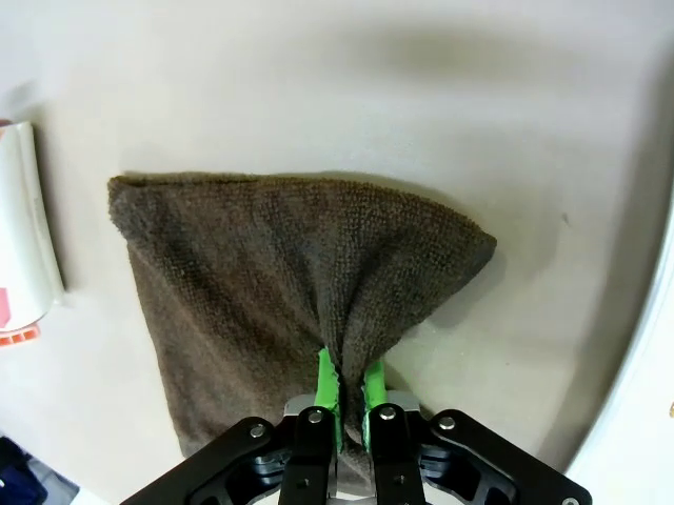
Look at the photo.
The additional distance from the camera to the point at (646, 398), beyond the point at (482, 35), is 1.2 inches.
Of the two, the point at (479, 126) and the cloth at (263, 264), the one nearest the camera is the point at (479, 126).
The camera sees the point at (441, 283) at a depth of 5.0 inches.
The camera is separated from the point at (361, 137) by 4.9 inches.
